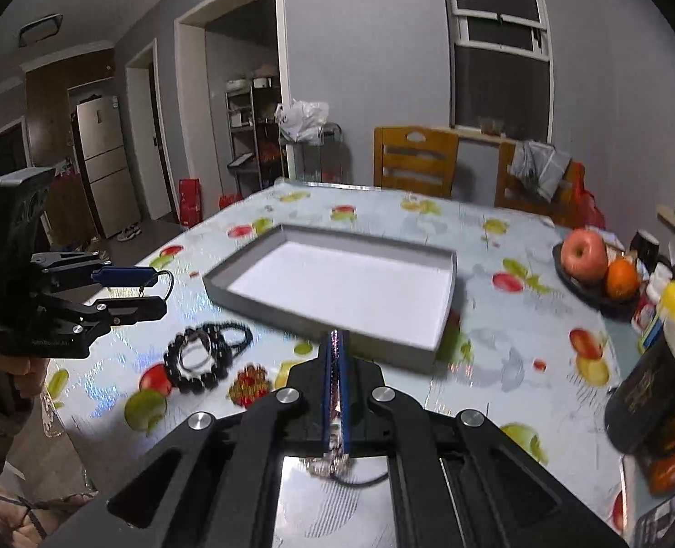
> Give the depth of pixel (208, 54) relative to the camera. Roughly is fine.
About 6 ft.
> Can you tell how far pixel (230, 105) is from the camera? Roughly is fine.
About 7 ft.
> Depth of pixel (439, 196) from the viewer? Roughly is fine.
About 4 ft.
